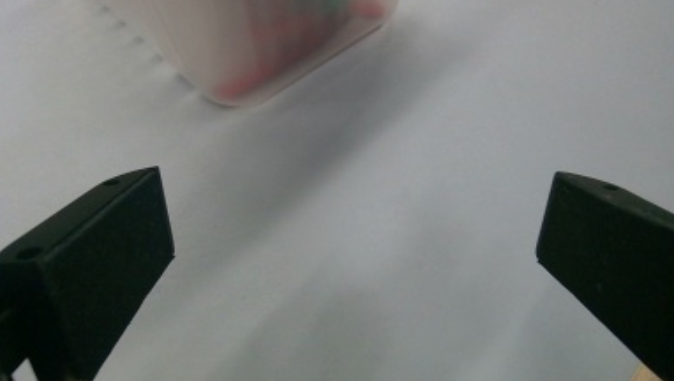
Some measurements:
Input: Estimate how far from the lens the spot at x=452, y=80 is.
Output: 20.4 centimeters
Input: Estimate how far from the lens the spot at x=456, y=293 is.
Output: 14.2 centimeters
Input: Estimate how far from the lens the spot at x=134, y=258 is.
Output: 7.8 centimeters
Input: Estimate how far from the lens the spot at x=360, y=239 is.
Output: 15.5 centimeters
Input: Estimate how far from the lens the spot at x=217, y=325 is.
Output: 13.8 centimeters
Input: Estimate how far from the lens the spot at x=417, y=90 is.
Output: 20.0 centimeters
